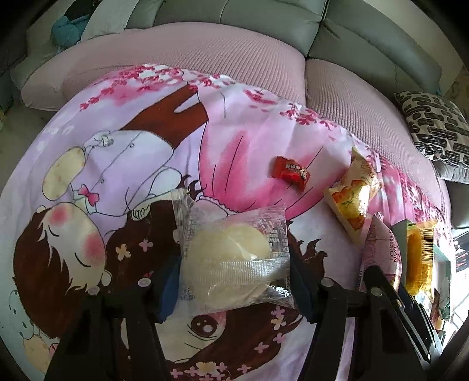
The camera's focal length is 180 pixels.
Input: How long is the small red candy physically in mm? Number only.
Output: 38
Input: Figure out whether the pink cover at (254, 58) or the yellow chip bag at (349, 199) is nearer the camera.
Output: yellow chip bag
